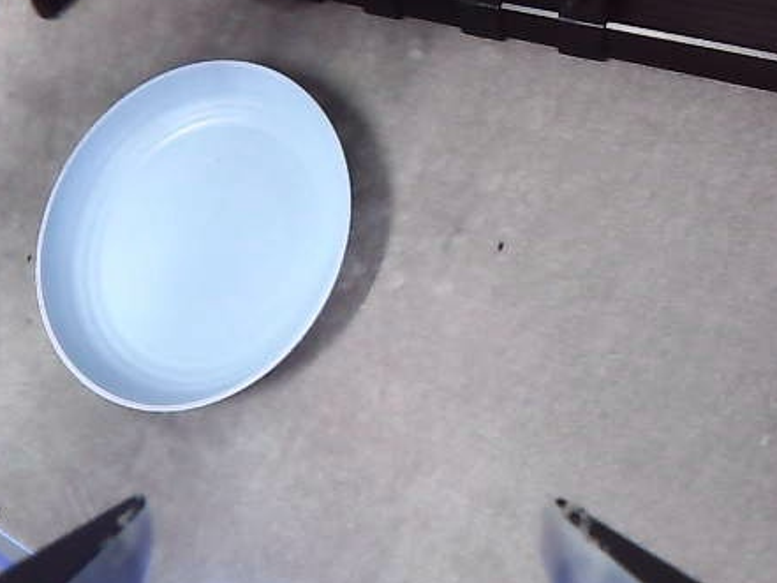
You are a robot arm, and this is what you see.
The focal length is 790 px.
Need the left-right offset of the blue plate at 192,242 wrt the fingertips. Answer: From here, 9.6cm to the left.
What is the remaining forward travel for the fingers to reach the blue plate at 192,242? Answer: About 33.7cm along the axis.
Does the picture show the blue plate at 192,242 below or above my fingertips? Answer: The blue plate at 192,242 appears above the fingertips in the picture.
